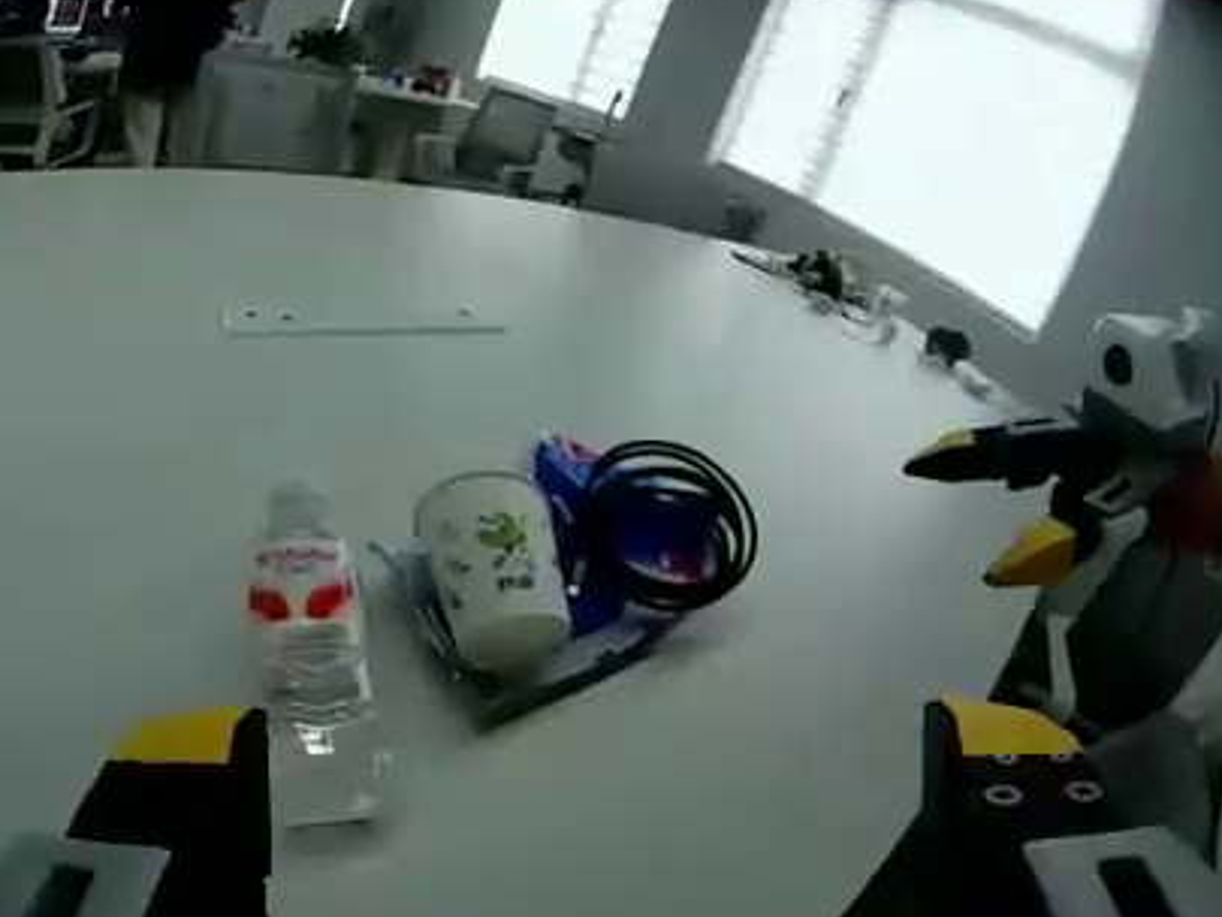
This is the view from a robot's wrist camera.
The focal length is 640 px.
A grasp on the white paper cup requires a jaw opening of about 6 centimeters.
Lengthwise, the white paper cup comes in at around 10 centimeters.
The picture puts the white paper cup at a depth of 28 centimeters.
